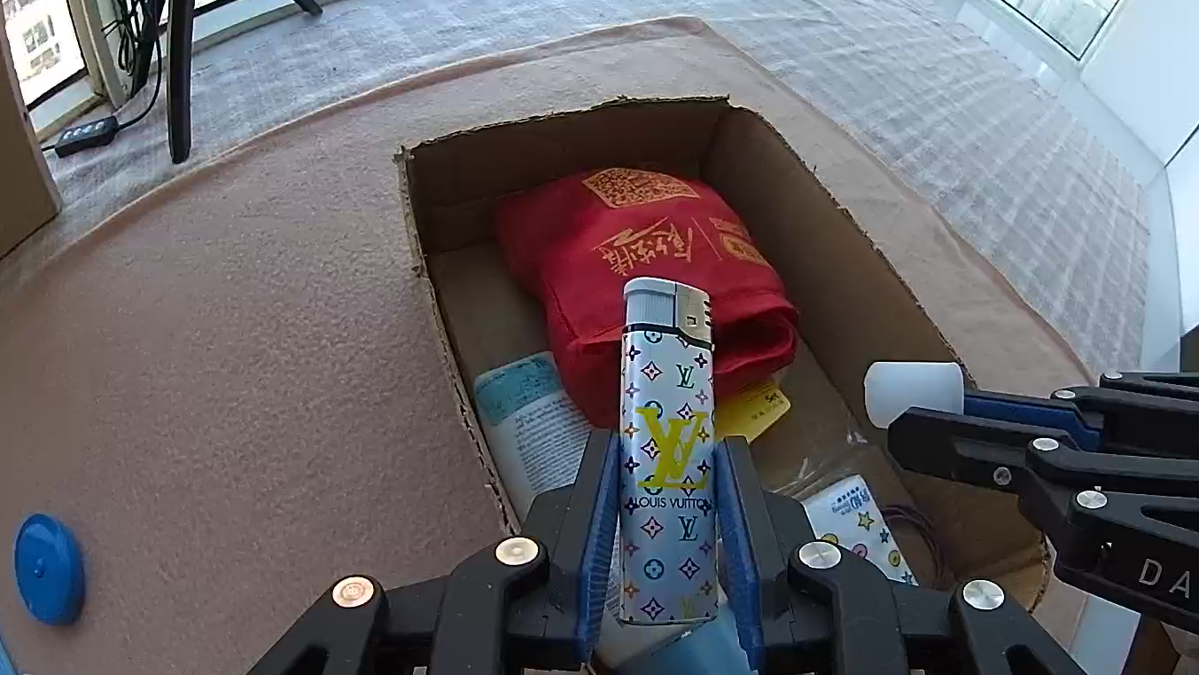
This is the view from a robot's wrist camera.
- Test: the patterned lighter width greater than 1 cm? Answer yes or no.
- Yes
